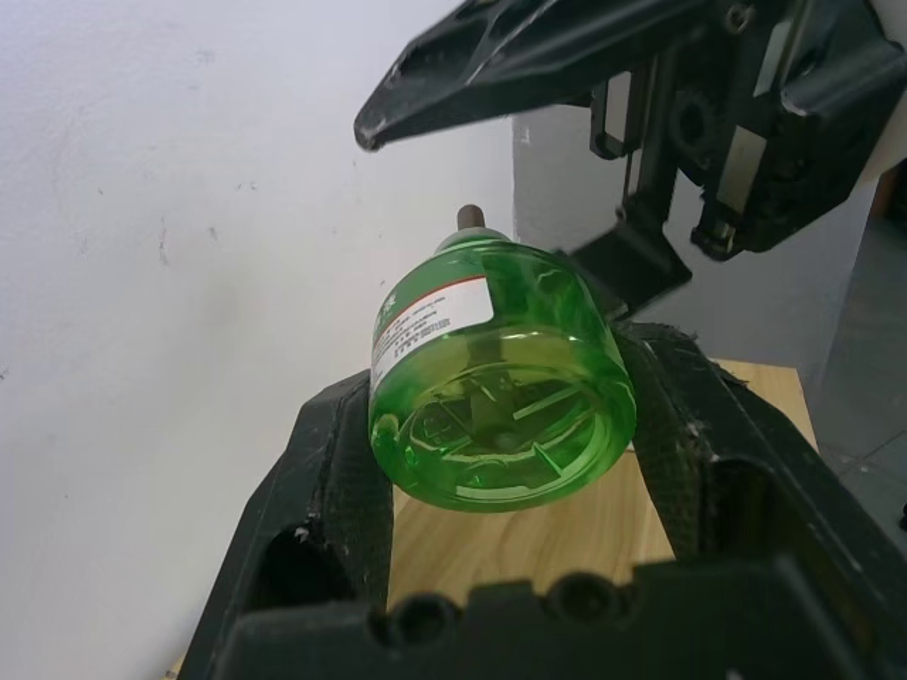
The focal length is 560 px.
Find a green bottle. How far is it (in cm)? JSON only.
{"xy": [502, 407], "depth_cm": 8.4}
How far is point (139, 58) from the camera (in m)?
0.202
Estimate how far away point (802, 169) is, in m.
0.107
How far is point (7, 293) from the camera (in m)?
0.176
